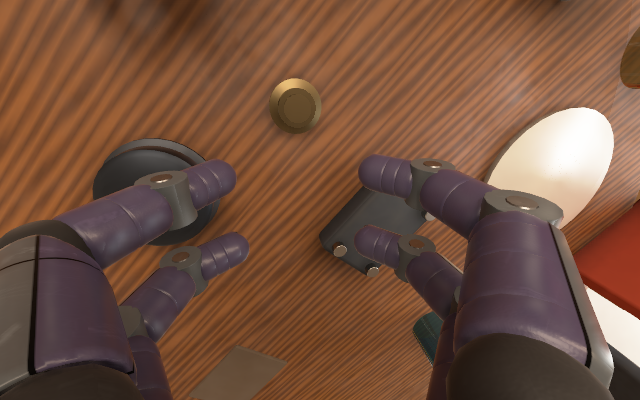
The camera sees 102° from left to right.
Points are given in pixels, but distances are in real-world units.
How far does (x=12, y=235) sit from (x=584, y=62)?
1.627 feet

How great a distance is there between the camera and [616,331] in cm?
136.9

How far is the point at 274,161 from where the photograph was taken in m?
0.281

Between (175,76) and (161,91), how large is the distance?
0.019 metres

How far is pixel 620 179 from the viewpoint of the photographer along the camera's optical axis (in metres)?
0.414

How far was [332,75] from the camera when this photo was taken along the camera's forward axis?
10.12 inches

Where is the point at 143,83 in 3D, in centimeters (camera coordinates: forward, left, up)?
(22.7, 15.3, 10.1)

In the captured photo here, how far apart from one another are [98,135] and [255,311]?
0.275 m

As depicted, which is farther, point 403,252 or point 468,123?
point 468,123

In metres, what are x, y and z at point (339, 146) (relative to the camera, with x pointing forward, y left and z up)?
(0.290, -0.022, 0.059)

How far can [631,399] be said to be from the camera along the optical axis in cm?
86.1

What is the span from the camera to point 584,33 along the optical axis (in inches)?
11.63

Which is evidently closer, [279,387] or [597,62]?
[597,62]

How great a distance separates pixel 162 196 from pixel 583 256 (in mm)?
651

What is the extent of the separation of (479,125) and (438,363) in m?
0.312

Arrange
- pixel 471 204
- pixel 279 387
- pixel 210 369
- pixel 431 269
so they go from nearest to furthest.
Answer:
pixel 471 204, pixel 431 269, pixel 210 369, pixel 279 387

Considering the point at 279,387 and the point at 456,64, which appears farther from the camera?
the point at 279,387

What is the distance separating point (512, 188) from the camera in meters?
0.355

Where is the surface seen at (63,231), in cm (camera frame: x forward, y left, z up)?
(7.4, 7.2, -0.9)

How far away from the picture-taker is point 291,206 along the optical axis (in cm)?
30.9

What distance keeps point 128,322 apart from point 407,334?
0.479 metres

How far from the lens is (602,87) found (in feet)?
1.090

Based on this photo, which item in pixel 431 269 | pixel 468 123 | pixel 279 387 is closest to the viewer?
pixel 431 269
